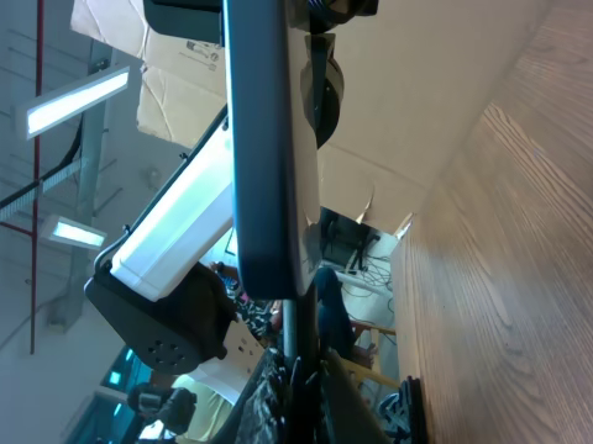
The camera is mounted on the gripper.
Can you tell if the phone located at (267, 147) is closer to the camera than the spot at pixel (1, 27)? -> Yes
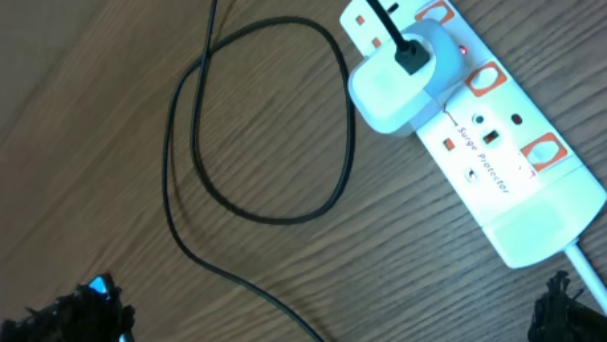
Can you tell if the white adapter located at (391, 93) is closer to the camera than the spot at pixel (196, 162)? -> Yes
